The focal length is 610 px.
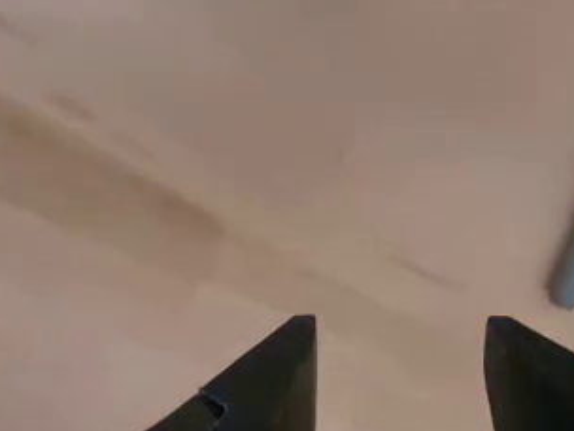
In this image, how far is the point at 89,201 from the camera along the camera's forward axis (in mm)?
163

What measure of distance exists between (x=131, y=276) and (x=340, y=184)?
6.2cm

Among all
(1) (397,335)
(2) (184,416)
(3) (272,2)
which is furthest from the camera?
(1) (397,335)

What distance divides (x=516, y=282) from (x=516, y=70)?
5.8cm

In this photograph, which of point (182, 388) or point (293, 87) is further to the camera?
point (182, 388)

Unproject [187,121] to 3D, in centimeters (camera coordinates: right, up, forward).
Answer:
(-2.3, 2.3, 15.3)

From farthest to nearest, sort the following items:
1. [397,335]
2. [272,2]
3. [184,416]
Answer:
[397,335] > [272,2] > [184,416]

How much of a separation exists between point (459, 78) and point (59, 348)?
13.3 cm

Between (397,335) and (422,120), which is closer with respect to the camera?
(422,120)

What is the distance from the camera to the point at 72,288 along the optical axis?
6.82 inches

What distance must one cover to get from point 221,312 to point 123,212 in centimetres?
3.8

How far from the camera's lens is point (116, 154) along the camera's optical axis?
0.516ft

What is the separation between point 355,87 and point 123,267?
78 millimetres

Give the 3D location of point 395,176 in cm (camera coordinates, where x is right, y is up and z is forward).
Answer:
(2.8, 1.0, 15.4)

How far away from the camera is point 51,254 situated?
169 mm

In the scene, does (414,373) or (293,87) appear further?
(414,373)

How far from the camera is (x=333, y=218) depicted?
0.160 meters

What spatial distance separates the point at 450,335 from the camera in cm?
17.1

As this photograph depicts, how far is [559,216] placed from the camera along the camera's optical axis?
0.155 metres

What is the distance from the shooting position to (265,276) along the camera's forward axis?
16.8cm

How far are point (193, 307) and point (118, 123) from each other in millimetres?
53

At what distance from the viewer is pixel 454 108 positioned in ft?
0.480

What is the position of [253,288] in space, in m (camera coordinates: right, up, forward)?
(-0.008, -0.020, 0.169)
